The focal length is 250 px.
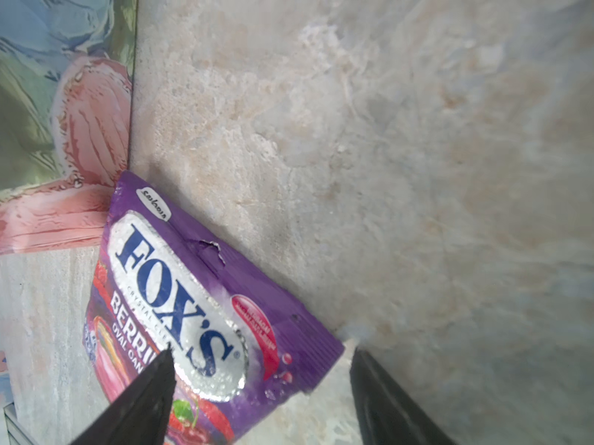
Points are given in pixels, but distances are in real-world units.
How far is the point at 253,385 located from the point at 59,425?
13.80 inches

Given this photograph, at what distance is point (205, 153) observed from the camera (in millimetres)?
122

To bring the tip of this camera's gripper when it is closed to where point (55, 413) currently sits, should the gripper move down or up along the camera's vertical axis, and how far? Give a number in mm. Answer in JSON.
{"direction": "down", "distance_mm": 162}

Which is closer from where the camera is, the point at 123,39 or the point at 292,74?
the point at 292,74

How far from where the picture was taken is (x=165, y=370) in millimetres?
75

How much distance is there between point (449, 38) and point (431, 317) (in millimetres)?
80

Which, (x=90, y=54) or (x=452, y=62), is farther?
(x=90, y=54)

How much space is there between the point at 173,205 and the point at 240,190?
3.7cm

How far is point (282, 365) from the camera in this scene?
3.71 inches

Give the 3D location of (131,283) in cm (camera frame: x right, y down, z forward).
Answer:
(-8.1, 2.8, 11.2)

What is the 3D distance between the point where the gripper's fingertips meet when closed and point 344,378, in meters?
0.035

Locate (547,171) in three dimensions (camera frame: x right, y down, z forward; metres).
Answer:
(0.064, -0.012, 0.075)

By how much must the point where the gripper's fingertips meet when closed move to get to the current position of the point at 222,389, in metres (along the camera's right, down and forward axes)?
(-0.016, 0.012, 0.004)

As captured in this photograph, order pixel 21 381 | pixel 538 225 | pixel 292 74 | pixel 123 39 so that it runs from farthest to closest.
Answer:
pixel 21 381 > pixel 123 39 > pixel 292 74 > pixel 538 225

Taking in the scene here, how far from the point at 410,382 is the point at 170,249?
106 mm

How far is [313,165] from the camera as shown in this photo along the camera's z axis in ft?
0.327

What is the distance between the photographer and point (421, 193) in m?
0.087

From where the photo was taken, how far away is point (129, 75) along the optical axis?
0.134 metres

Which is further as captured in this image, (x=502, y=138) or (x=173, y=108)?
(x=173, y=108)

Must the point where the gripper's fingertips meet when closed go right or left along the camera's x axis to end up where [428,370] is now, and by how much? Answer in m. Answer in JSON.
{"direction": "right", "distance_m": 0.058}

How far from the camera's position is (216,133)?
0.117 m

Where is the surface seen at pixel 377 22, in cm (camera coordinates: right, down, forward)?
(2.5, -6.1, 8.6)

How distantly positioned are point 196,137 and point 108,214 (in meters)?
0.064

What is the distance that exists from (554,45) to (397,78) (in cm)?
3.4

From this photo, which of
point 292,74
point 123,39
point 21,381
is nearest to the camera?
point 292,74

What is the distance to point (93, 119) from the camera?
0.114m

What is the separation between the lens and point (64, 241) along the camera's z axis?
4.80 inches
